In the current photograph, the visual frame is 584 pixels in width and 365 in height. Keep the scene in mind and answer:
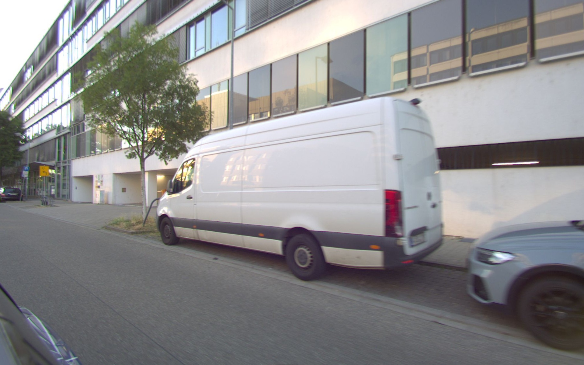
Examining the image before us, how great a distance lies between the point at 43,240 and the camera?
8.47 m

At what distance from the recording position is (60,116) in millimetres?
34597

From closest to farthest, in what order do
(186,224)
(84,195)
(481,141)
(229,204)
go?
(229,204) → (186,224) → (481,141) → (84,195)

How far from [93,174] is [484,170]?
2875 cm

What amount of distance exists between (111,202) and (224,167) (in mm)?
21449

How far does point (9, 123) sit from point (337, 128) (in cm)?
4695

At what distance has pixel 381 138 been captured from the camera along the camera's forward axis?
3.86 metres

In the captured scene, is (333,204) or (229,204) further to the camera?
(229,204)

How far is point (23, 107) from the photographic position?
48.2 m

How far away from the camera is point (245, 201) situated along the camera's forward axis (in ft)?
17.8

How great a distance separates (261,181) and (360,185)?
1.86m

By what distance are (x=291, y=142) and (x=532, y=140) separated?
6451 millimetres

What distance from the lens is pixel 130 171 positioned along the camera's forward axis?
21.3 metres

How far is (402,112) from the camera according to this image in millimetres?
3864

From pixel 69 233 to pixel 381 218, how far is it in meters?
10.0

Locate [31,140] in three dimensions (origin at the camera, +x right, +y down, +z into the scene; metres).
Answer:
(-30.87, -4.81, 36.61)

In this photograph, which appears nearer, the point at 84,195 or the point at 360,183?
the point at 360,183

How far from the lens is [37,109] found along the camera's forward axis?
41329 mm

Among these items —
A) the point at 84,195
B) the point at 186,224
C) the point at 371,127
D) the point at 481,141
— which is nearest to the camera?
the point at 371,127

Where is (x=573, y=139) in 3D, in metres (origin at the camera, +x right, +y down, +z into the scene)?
(6.78, -0.96, 7.19)

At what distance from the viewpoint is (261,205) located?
5172 mm

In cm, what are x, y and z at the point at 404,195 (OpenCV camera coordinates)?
(141, 16, 368)

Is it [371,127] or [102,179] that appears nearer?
[371,127]
